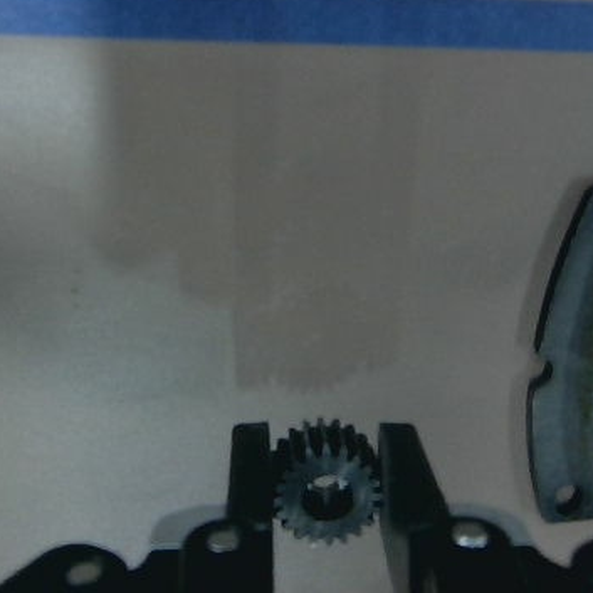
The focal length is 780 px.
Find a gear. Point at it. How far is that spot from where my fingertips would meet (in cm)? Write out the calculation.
Where the fingertips would meet: pixel (323, 472), depth ≈ 16.0 cm
Gear: pixel (328, 499), depth ≈ 15.5 cm
Forward = object depth - fingertip depth = 15.5 - 16.0 = -0.5 cm
Right of the fingertips ≈ 0.1 cm
Down from the fingertips ≈ 0.4 cm
Distance = sqrt(forward^2 + right^2 + down^2) = sqrt((-0.5)^2 + 0.1^2 + 0.4^2) = 0.6 cm
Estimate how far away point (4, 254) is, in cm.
15.5
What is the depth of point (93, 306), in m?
0.162
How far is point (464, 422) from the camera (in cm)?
18.4
